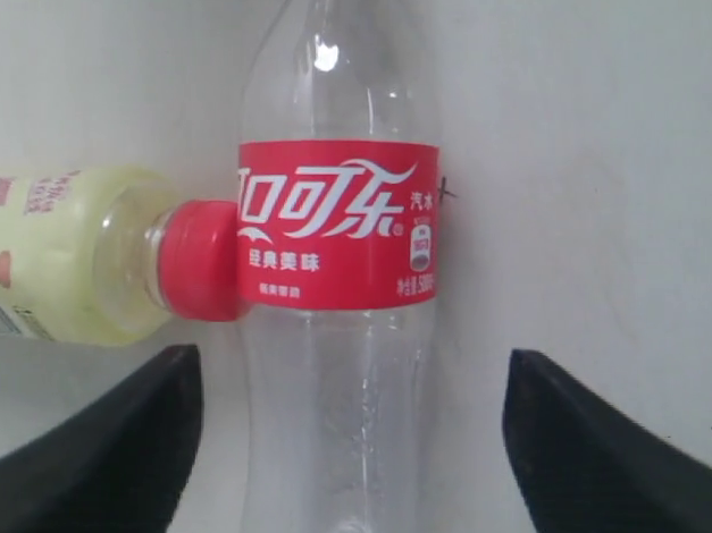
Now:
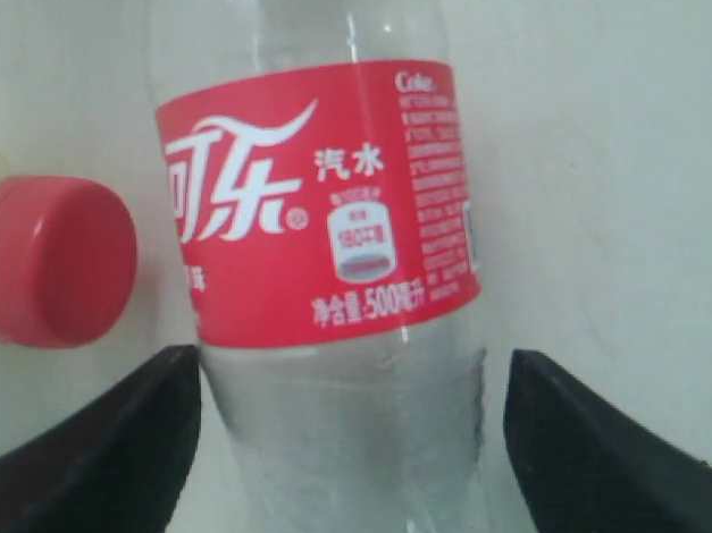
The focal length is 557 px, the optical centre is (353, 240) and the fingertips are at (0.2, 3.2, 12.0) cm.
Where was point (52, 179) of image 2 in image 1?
[219, 202]
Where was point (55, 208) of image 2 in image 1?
[224, 223]
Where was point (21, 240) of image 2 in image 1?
[204, 246]
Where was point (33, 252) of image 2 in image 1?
[212, 254]
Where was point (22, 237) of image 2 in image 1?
[204, 244]
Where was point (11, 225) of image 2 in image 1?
[196, 235]
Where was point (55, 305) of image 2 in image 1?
[223, 292]
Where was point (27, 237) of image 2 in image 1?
[208, 244]
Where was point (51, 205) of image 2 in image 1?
[221, 221]
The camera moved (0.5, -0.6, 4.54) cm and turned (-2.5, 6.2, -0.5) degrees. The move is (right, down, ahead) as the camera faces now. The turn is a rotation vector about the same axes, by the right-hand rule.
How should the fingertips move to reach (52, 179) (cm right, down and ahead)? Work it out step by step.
Same point in image 1: (219, 202)
Lens distortion: small
With the camera's turn undone = (219, 202) rotated by (2.5, -6.2, 0.5) degrees = (153, 174)
Shift in x = 153 - 52 = 101 px
Pixels from centre = 153 - 353 = -200 px
Depth = (focal length * move right - pixels from centre * move ahead) / shift = (557 * 0.5 - (-200) * 4.54) / 101 = (278.5 - (-908)) / 101 = 1186.5 / 101 = 11.7 cm
Right of the camera = (x - centre x) * depth / focal length = (52 - 353) * 11.7 / 557 = -6.3 cm
Down from the camera = (y - centre y) * depth / focal length = (179 - 240) * 11.7 / 557 = -1.3 cm
Offset = (right, down, depth) - fingertips = (-6.3, -1.3, 11.7) - (0.2, 3.2, 12.0) = (-6.5, -4.5, -0.3) cm
If I closed now, would that point be between the fingertips? no
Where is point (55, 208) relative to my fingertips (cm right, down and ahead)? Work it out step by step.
Same point in image 1: (224, 223)
Lens distortion: small
With the camera's turn undone = (224, 223) rotated by (2.5, -6.2, 0.5) degrees = (158, 196)
Shift in x = 158 - 55 = 103 px
Pixels from centre = 158 - 353 = -195 px
Depth = (focal length * move right - pixels from centre * move ahead) / shift = (557 * 0.5 - (-195) * 4.54) / 103 = (278.5 - (-885.3)) / 103 = 1163.8 / 103 = 11.3 cm
Right of the camera = (x - centre x) * depth / focal length = (55 - 353) * 11.3 / 557 = -6.0 cm
Down from the camera = (y - centre y) * depth / focal length = (208 - 240) * 11.3 / 557 = -0.6 cm
Offset = (right, down, depth) - fingertips = (-6.0, -0.6, 11.3) - (0.2, 3.2, 12.0) = (-6.2, -3.8, -0.7) cm
If I closed now, would that point be between the fingertips? no
